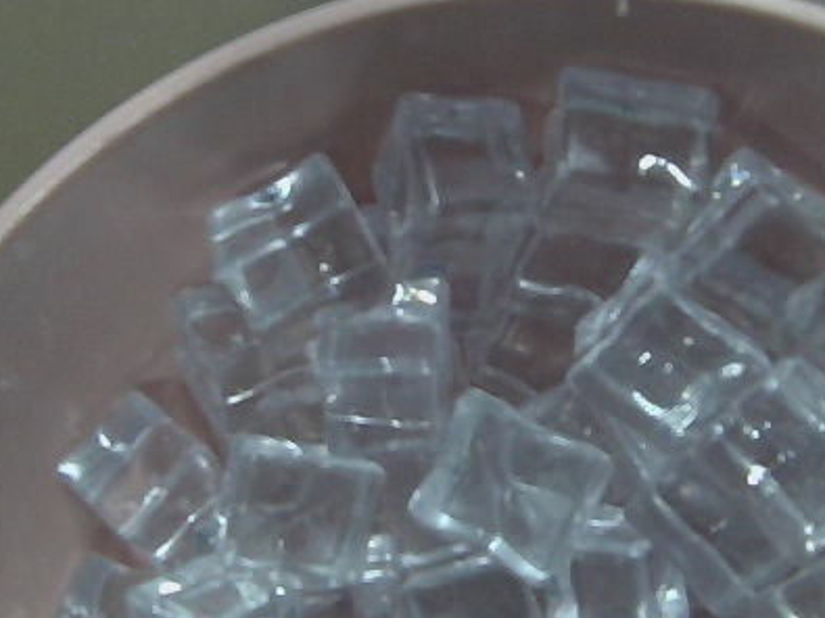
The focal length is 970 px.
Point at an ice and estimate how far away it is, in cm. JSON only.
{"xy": [140, 472], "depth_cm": 16.3}
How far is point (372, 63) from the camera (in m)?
0.135
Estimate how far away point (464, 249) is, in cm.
15.7
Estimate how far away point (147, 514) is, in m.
0.163
